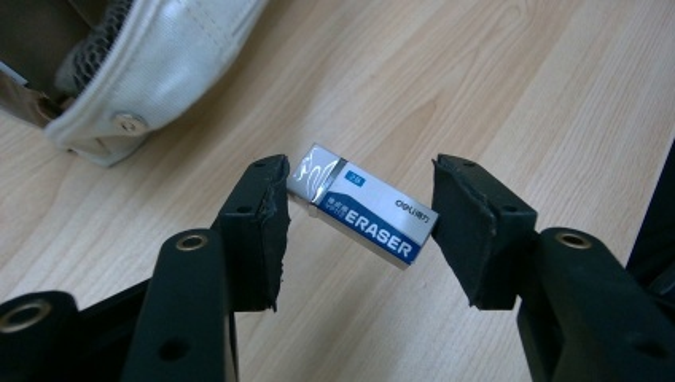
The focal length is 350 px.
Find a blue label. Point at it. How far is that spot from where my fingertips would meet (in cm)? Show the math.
Where the fingertips would meet: at (368, 210), depth: about 11.2 cm
Blue label: at (338, 204), depth: about 8.8 cm
Forward = object depth - fingertip depth = 8.8 - 11.2 = -2.4 cm
Right of the fingertips: about -1.0 cm
Down from the fingertips: about -0.3 cm
Total distance = sqrt(forward^2 + right^2 + down^2) = sqrt((-2.4)^2 + (-1.0)^2 + (-0.3)^2) = 2.6 cm
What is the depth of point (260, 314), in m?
0.15
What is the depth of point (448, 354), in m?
0.14
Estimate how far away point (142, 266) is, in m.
0.15
